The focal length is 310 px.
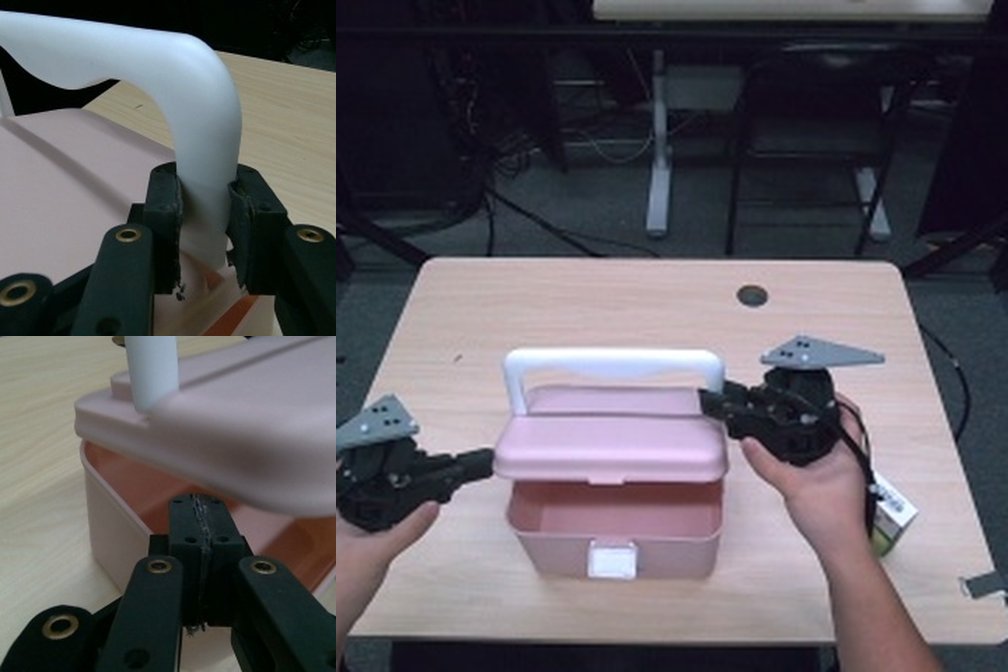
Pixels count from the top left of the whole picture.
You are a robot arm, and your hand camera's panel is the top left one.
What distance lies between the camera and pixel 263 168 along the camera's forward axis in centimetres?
37.9

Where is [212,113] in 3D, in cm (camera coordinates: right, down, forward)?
(1.1, -1.4, 7.8)

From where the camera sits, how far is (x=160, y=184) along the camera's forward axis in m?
0.087

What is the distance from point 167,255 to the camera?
73mm

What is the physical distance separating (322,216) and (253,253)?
11.11 inches

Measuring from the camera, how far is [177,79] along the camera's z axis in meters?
0.078

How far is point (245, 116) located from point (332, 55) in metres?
1.522

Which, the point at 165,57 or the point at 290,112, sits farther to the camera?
the point at 290,112

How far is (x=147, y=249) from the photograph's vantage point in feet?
0.205

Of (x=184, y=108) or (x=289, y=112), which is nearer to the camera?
(x=184, y=108)

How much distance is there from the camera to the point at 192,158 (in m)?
0.086

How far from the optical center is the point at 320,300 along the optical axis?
0.050 metres

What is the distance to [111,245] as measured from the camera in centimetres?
6.4

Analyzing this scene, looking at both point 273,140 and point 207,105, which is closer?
point 207,105

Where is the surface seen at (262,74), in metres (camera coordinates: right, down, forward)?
(0.166, -0.163, 0.528)

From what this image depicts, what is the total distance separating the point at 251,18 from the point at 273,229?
65.28 inches

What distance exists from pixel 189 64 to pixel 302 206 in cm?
29.9
